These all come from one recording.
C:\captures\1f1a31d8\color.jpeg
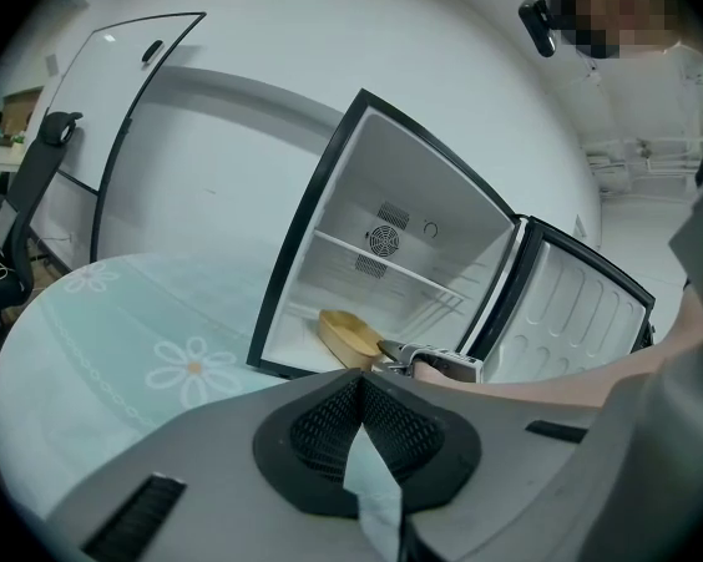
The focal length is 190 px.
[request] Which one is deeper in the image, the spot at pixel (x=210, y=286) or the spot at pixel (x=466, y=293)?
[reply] spot at pixel (x=210, y=286)
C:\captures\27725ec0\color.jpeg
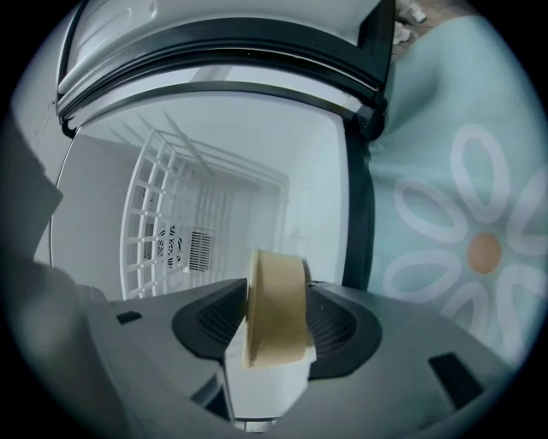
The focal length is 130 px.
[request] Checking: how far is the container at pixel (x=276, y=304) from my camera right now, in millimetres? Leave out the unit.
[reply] 88
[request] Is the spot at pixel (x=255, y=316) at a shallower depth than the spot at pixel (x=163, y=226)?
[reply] Yes.
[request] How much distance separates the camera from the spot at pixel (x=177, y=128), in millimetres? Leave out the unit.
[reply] 116
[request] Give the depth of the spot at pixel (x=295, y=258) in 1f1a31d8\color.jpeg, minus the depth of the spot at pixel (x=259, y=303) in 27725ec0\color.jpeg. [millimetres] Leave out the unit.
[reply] 162
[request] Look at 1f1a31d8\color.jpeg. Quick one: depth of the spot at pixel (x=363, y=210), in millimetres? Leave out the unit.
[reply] 454
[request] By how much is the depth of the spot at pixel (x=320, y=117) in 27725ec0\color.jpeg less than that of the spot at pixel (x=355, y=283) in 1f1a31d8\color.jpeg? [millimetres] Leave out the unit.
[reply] 406
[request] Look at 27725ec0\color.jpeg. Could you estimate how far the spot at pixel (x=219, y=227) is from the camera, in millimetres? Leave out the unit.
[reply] 277
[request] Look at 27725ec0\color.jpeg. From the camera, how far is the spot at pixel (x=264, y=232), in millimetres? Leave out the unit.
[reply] 286
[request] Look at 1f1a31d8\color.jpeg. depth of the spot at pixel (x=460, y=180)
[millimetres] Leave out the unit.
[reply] 275
